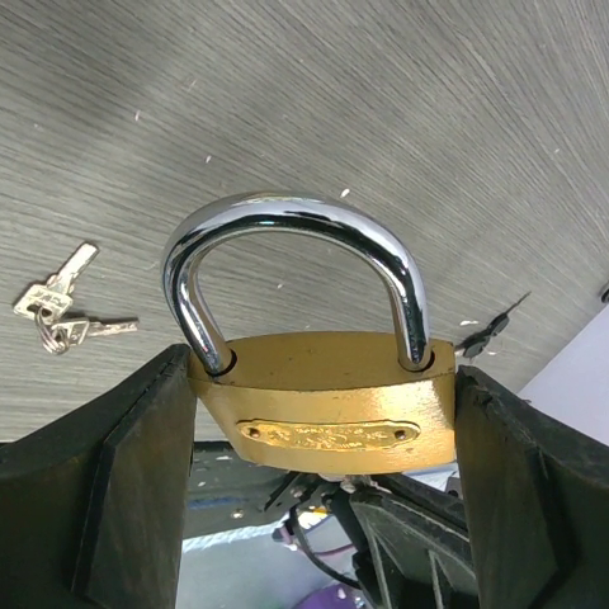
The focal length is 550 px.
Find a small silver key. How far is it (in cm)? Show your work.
Location: (47, 298)
Edges: (31, 318), (94, 246)
Apparent span = sqrt((94 - 31)^2 + (318 - 246)^2) = 96 px
True span: about 4.0 cm
Distance = focal length * true span / apparent span = 550 * 4.0 / 96 = 22.9 cm
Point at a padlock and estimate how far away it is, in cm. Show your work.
Location: (327, 402)
Edges: (184, 334), (428, 334)
Apparent span = 428 - 184 = 244 px
True span: about 5.8 cm
Distance = focal length * true span / apparent span = 550 * 5.8 / 244 = 13.1 cm
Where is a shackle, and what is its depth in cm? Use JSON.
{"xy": [260, 212], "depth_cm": 11.1}
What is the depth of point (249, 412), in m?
0.14
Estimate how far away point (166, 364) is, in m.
0.13
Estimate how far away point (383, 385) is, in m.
0.13
